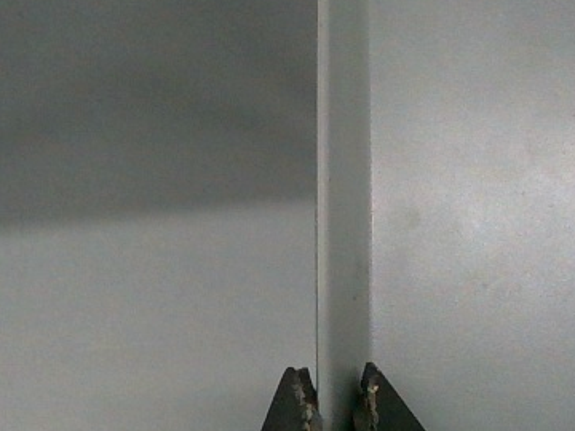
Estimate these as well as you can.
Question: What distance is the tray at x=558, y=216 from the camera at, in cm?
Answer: 11.3

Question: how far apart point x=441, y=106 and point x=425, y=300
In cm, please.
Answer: 3.8

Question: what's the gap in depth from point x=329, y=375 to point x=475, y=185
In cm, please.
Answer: 2.6

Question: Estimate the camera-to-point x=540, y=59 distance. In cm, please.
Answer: 12.4

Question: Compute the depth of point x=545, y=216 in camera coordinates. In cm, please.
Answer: 11.3

